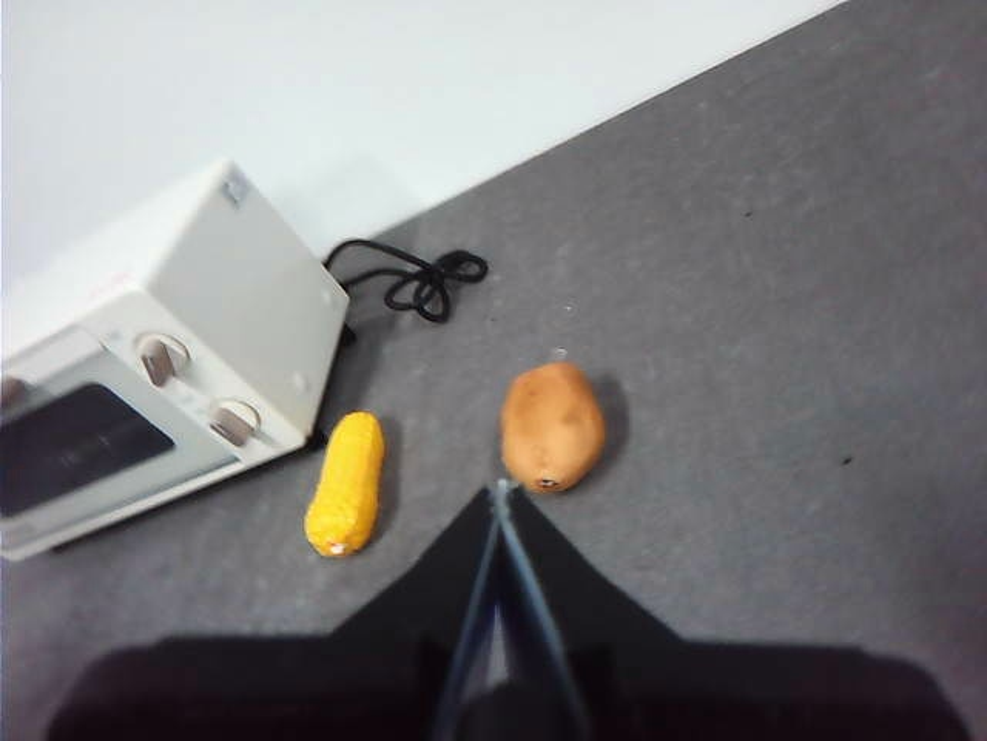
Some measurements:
1. Seen from the camera, is the motion right or left when the hand shifts sideways from where the potato is to where the yellow corn cob is?
left
2. If the yellow corn cob and the potato swapped places, which way would the potato have to move across the image, left or right?
left
